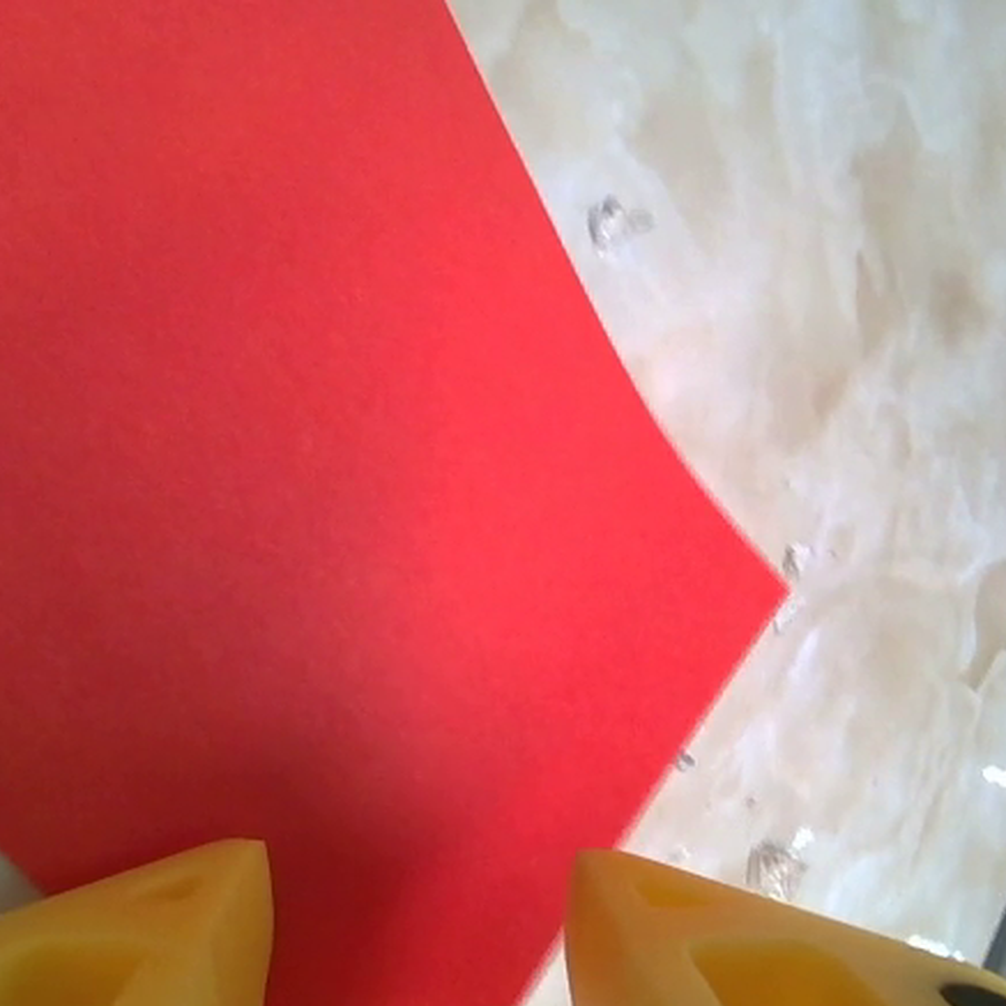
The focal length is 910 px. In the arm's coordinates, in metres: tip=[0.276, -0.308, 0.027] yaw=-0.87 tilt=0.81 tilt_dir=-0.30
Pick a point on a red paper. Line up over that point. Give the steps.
Red paper: at (176, 438)
Going straight down, the gripper lands at: (357, 861)
Offset right in the picture ≈ -0.022 m
Offset up in the picture ≈ 0.046 m
Picture right, in the arm's axes = (cos(yaw), sin(yaw)) = (cos(-0.87), sin(-0.87)) = (0.645, -0.764)
Picture up, in the arm's axes = (-sin(yaw), cos(yaw)) = (0.764, 0.645)
Move = offset right * picture right + offset up * picture up = -0.022 * (0.645, -0.764) + 0.046 * (0.764, 0.645) = (0.021, 0.046) m
New position = tip + move = (0.276, -0.308) + (0.021, 0.046) = (0.297, -0.262) m
Distance to move = sqrt(0.021^2 + 0.046^2) = 0.051 m
Lined up to begin with (within 0.02 m)? 0.051 >= 0.02, so no
